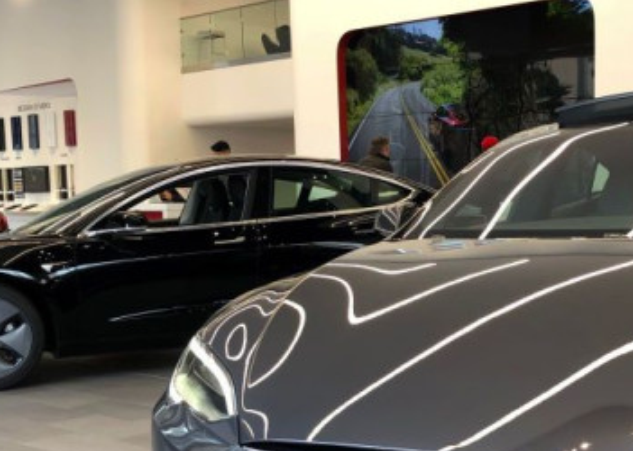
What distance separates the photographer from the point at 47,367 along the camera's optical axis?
19.9 ft

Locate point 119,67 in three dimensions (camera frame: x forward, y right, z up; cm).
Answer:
(1789, -330, 266)

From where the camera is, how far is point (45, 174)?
20570 mm

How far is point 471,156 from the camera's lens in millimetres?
11685

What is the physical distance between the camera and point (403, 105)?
12446 millimetres

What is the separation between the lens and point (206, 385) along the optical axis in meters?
1.92

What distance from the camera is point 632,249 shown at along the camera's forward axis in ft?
6.66

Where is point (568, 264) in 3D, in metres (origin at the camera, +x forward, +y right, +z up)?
(1.99, 0.51, -0.08)

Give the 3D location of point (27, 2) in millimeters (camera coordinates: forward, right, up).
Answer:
(20643, -5515, 4272)

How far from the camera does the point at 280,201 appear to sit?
18.5ft

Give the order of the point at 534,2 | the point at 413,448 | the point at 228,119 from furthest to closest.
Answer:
the point at 228,119, the point at 534,2, the point at 413,448

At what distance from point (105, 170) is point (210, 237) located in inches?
546

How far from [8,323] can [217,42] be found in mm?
12169

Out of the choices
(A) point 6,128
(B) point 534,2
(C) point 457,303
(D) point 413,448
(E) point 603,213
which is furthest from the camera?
(A) point 6,128

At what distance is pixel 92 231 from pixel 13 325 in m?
0.62

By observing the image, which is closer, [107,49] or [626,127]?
[626,127]

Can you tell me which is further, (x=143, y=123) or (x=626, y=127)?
(x=143, y=123)

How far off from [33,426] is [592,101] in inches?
114

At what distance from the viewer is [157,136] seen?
17533mm

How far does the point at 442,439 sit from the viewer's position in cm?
147

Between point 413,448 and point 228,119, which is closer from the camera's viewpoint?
point 413,448

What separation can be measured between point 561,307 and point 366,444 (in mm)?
473

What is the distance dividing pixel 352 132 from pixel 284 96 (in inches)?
101
